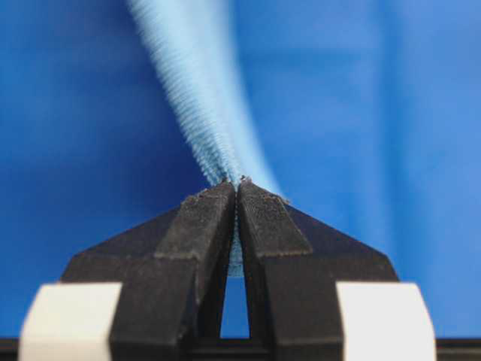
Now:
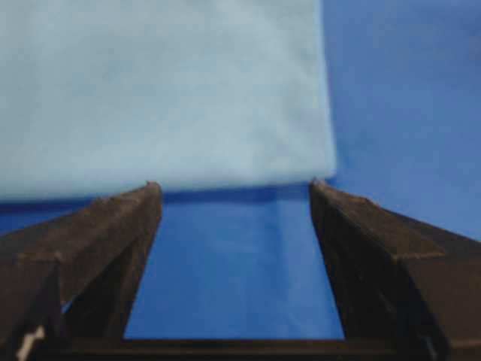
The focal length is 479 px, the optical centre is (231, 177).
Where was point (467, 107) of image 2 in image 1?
out of view
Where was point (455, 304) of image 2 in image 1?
on the gripper
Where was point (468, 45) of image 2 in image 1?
out of view
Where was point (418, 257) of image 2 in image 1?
on the gripper
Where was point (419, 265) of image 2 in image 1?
on the gripper
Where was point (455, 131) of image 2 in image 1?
out of view
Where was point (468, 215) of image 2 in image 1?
out of view
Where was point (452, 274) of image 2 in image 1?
on the gripper
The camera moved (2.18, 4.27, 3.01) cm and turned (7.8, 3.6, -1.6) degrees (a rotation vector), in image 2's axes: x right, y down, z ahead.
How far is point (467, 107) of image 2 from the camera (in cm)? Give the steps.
Match in image 1: out of view, so can't triangulate
Depth ≈ 27.2 cm
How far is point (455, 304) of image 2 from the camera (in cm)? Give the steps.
Match in image 1: it moves with the camera, so can't triangulate
Depth ≈ 7.1 cm
